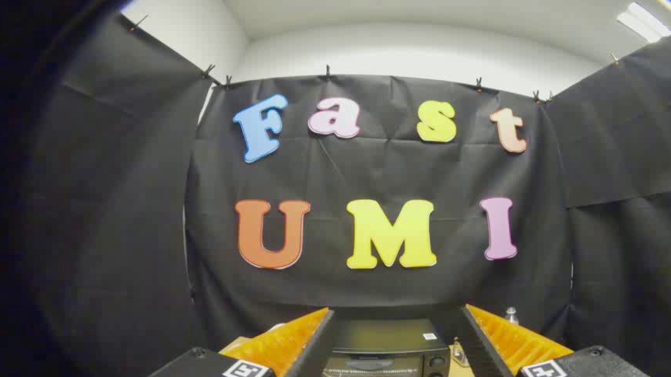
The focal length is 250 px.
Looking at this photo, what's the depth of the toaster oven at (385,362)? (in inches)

17.1 in.

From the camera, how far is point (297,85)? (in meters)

Close to 1.286 m.

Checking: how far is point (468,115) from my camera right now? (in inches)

It's roughly 45.1 in from the lens.

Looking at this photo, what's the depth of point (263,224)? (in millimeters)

It's 1014 mm away.

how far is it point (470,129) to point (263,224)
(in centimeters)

roughly 108.4 cm

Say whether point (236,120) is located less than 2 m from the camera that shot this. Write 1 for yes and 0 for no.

1

